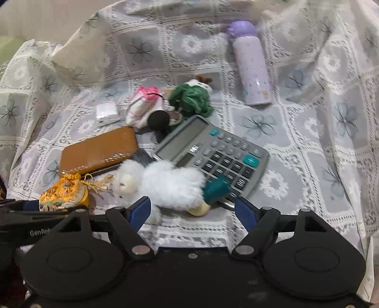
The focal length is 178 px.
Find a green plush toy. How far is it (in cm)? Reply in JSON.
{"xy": [192, 97], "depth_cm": 30.4}
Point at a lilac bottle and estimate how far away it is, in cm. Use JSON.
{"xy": [252, 64], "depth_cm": 31.0}
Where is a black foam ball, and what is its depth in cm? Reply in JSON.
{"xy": [158, 119], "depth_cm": 27.0}
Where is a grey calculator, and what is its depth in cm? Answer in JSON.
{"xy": [213, 151], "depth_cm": 26.1}
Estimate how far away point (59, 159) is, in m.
0.275
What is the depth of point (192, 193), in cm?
17.3
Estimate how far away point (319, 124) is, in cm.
28.8
